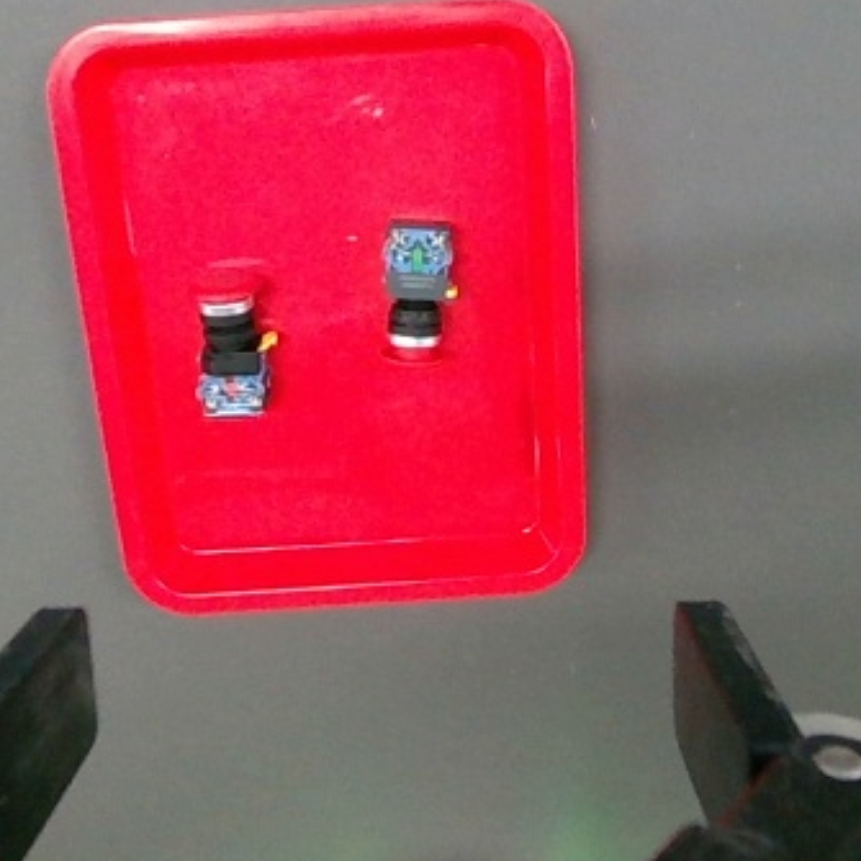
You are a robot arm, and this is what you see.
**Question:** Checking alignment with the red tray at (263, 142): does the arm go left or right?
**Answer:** Left.

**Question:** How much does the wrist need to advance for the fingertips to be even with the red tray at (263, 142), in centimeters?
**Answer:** 38.1 centimeters.

